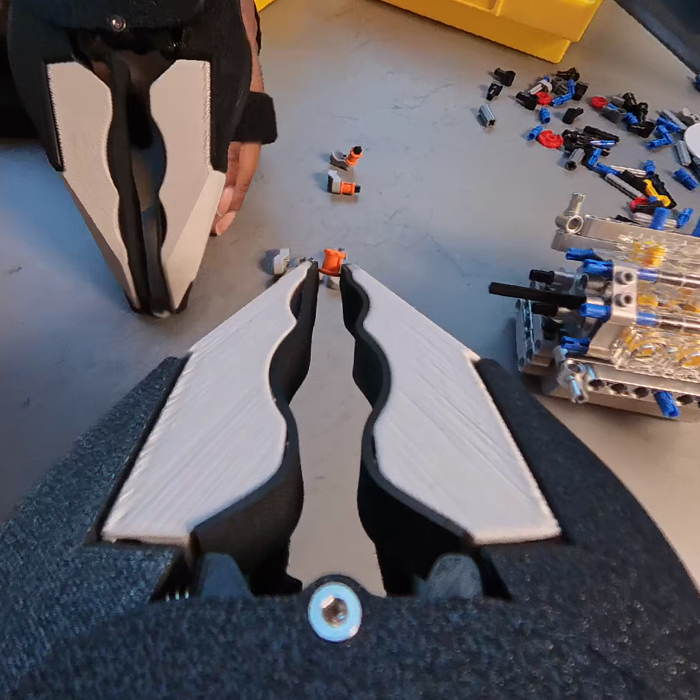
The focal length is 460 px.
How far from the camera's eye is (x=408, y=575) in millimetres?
168

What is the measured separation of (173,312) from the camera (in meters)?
0.202

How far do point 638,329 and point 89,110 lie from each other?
0.220m

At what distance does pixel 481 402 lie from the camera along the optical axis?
0.088 m

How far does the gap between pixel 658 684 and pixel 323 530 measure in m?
0.130

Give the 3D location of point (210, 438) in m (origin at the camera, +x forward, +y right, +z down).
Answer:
(0.079, -0.024, 0.015)

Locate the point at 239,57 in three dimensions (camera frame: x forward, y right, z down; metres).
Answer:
(0.168, -0.043, -0.114)

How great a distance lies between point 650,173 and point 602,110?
0.067 metres

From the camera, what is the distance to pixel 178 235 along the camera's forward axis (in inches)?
7.27

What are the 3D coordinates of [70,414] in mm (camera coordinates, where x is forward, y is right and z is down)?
(182, -112, 25)

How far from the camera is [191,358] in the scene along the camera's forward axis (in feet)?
0.314

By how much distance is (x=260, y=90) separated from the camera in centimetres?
21.1

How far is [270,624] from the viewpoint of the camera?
5.3 cm

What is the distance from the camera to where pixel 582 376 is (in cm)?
16.9

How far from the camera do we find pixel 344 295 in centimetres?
14.3
